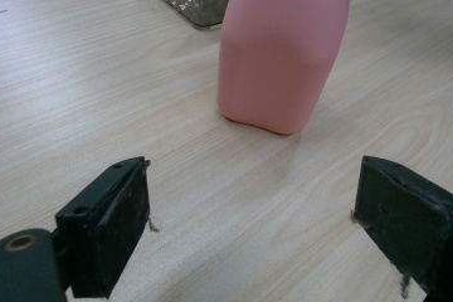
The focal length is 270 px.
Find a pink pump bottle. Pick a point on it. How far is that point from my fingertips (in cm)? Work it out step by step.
Where the fingertips would meet: at (254, 169), depth ≈ 11.4 cm
Pink pump bottle: at (282, 34), depth ≈ 14.3 cm
Ahead = object depth - fingertip depth = 14.3 - 11.4 = 2.9 cm
Right of the fingertips ≈ 1.7 cm
Down from the fingertips ≈ -6.9 cm
Total distance = √(ahead² + right² + down²) = √(2.9² + 1.7² + (-6.9)²) = 7.7 cm
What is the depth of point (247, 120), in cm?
19.2
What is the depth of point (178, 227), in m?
0.15
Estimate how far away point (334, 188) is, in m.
0.17
